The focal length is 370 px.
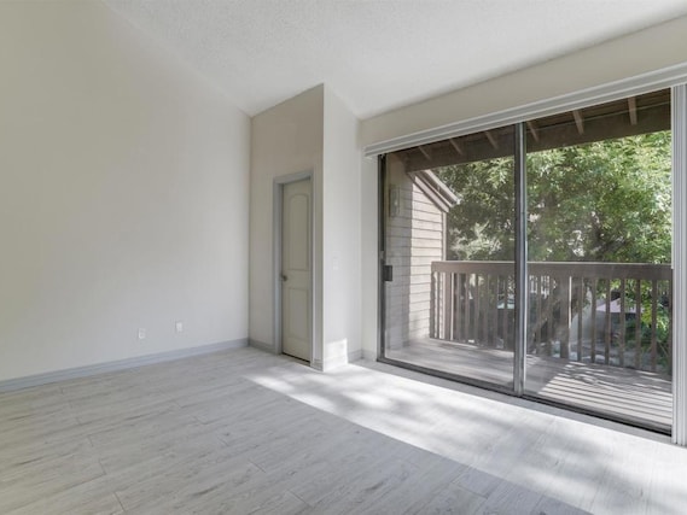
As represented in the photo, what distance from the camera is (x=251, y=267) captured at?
5002 millimetres

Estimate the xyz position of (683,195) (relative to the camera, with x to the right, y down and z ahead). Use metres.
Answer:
(2.18, -0.40, 2.47)

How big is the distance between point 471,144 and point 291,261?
236cm

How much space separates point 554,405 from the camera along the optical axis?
3079mm

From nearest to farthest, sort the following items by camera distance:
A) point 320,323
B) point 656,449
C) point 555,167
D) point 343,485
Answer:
point 343,485 < point 656,449 < point 555,167 < point 320,323

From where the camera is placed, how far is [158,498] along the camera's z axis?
6.25 ft

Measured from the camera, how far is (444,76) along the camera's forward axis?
3.41m

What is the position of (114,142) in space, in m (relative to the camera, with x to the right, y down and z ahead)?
(-2.40, -1.20, 3.85)

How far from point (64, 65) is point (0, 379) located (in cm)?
296

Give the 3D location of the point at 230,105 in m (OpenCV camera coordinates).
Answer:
(-1.46, -1.95, 4.76)

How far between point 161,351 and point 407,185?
3.35 meters

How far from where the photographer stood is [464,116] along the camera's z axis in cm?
349

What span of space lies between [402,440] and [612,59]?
307cm

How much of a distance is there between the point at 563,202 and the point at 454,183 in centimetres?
96

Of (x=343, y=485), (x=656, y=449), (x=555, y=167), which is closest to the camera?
(x=343, y=485)

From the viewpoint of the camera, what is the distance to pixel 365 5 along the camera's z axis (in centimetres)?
295

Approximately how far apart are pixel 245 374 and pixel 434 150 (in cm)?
300

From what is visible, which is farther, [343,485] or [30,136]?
[30,136]

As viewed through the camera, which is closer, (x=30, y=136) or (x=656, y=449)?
(x=656, y=449)

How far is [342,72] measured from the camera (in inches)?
147

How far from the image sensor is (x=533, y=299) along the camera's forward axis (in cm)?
322

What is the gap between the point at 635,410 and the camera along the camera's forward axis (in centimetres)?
281
